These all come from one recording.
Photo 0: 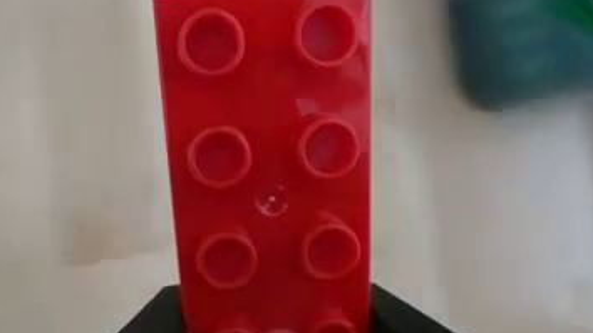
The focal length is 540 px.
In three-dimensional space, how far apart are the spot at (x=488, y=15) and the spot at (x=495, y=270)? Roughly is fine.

5 inches.

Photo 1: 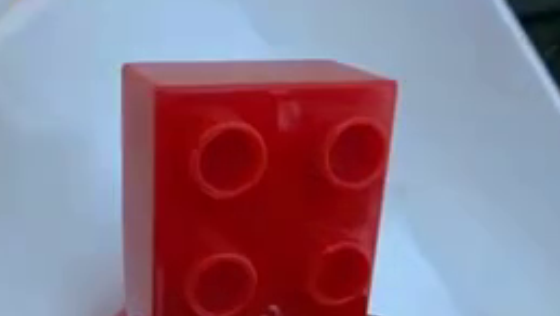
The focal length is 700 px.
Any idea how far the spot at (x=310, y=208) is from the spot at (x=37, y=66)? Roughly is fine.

5 inches.

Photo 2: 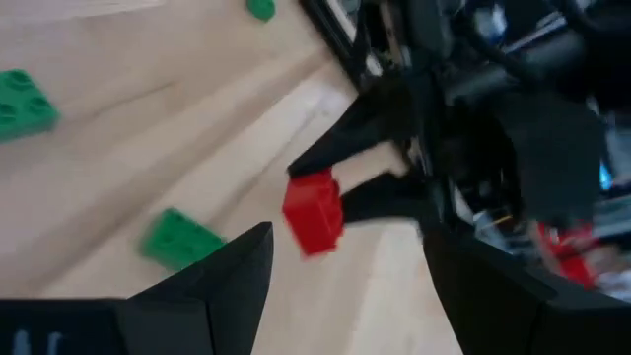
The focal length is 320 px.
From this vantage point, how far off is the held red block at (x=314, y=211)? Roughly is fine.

6 inches.

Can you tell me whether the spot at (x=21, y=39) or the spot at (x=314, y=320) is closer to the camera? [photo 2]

The spot at (x=21, y=39).

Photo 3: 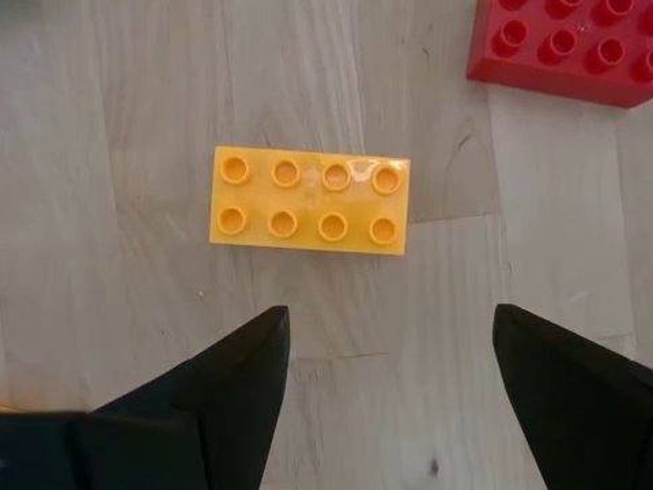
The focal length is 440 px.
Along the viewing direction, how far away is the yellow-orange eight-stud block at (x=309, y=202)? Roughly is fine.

5 inches.

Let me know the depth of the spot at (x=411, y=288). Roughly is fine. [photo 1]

9 inches.

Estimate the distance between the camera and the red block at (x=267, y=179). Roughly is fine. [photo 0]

3 inches.

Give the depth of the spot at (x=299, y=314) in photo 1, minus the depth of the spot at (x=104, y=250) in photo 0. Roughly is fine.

-5 inches.

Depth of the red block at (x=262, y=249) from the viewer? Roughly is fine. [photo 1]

3 inches.

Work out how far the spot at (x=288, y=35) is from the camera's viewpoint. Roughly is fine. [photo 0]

3 inches.

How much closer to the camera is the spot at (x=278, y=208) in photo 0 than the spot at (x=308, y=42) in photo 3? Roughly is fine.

3 inches.

